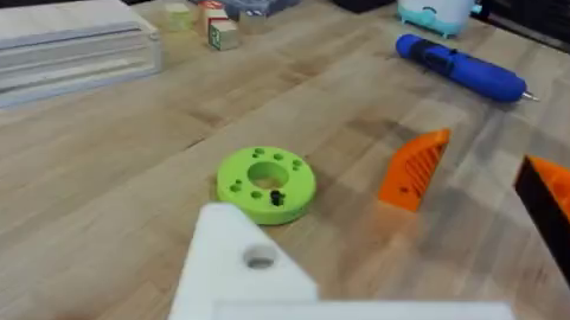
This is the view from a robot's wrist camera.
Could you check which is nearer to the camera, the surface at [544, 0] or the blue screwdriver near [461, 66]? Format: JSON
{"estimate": "blue screwdriver near [461, 66]"}
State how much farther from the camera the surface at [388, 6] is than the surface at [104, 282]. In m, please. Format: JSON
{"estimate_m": 0.558}
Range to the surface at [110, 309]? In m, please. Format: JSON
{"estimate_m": 0.297}
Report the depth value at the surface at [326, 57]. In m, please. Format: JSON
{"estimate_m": 0.643}
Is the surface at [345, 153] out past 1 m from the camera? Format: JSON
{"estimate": false}
